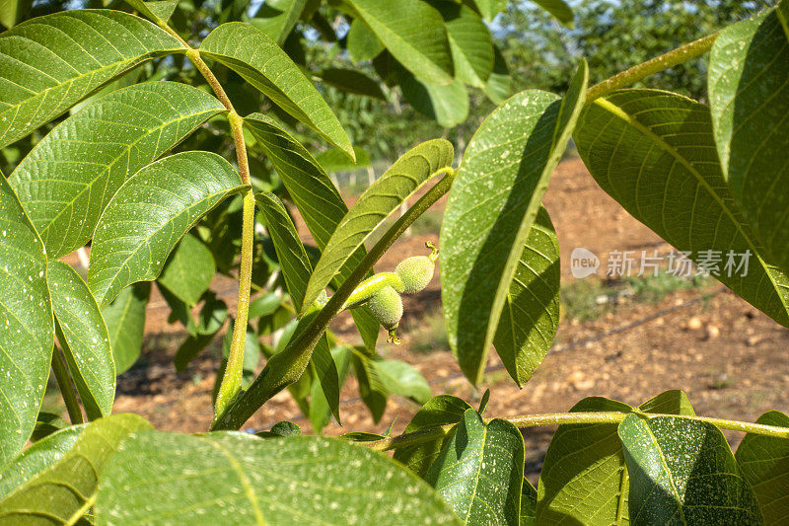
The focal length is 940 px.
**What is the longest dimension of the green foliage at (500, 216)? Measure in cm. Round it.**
11 cm

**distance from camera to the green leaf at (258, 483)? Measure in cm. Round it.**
27 cm

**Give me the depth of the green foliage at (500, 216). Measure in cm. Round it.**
31 cm

